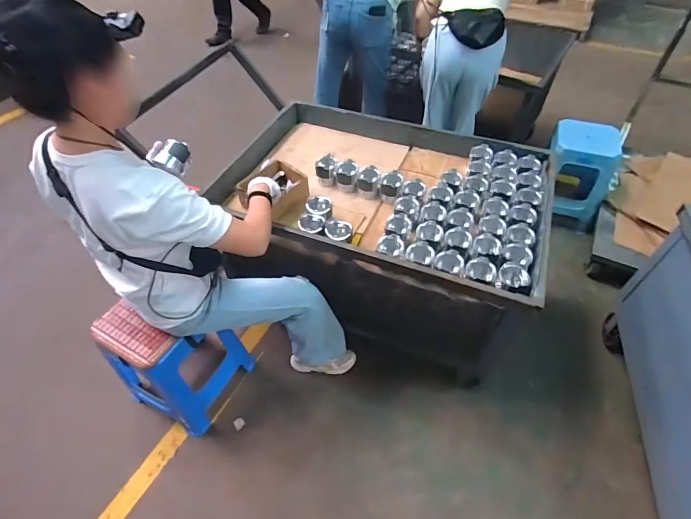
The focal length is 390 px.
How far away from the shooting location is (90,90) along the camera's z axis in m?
0.709

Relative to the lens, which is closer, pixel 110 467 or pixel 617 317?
pixel 617 317

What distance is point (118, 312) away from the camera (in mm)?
1227

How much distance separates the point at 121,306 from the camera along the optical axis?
1.261 metres

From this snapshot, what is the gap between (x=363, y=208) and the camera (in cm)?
134.6

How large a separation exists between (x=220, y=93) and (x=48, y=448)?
1.780 m

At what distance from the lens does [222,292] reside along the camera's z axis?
1157mm

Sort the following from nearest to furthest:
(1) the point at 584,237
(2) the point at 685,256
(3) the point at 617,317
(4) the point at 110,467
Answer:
(2) the point at 685,256 < (3) the point at 617,317 < (4) the point at 110,467 < (1) the point at 584,237

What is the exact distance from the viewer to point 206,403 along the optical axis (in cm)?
138.5

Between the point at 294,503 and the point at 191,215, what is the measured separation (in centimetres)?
102.3

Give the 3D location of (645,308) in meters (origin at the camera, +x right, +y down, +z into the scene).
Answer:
(1.019, 0.165, 1.324)

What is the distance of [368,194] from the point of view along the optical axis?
1.379 metres

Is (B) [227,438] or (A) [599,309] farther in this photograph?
(A) [599,309]

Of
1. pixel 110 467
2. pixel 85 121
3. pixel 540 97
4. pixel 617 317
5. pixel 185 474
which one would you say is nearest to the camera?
pixel 85 121

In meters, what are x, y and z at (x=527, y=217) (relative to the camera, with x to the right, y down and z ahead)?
(0.566, -0.131, 1.208)

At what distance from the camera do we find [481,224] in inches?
46.81

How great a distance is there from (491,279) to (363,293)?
38.8 centimetres

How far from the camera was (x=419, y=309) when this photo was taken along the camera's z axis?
3.821 feet

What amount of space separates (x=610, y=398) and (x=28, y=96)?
1.834 metres

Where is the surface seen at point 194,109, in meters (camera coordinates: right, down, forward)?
(-0.754, -0.749, 1.947)

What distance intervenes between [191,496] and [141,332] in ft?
1.940

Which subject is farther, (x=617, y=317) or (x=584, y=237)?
(x=584, y=237)

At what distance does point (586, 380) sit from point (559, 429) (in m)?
0.219
